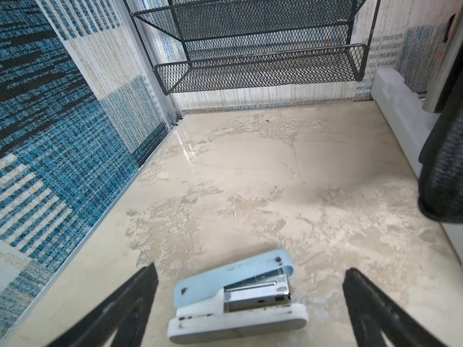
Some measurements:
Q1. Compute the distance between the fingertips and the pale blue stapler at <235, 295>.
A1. Approx. 7.6cm

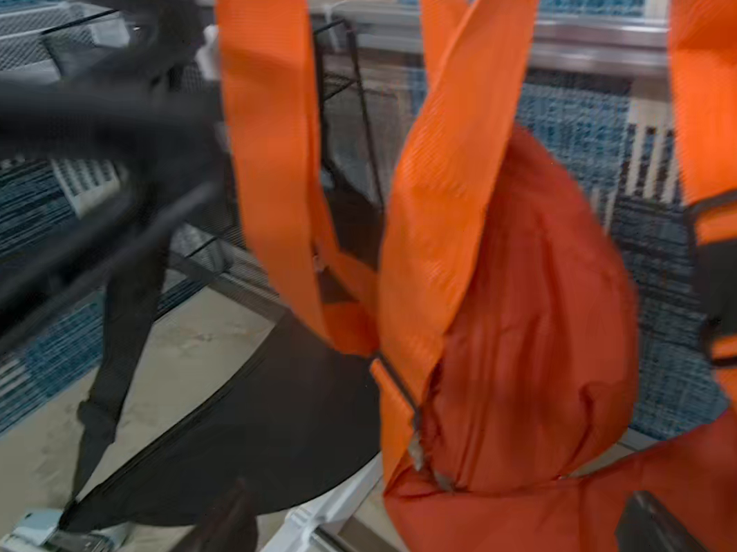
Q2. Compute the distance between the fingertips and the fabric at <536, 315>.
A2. Approx. 14.4cm

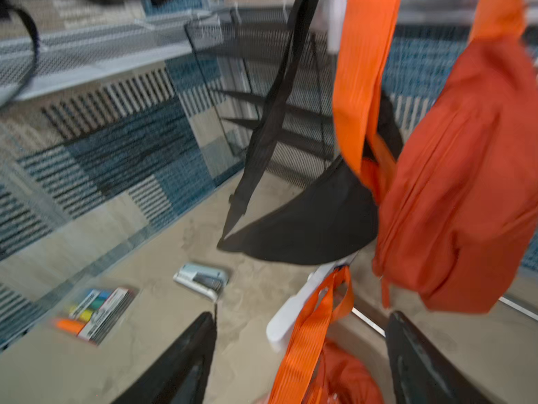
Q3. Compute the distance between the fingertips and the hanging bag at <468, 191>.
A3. Approx. 15.3cm

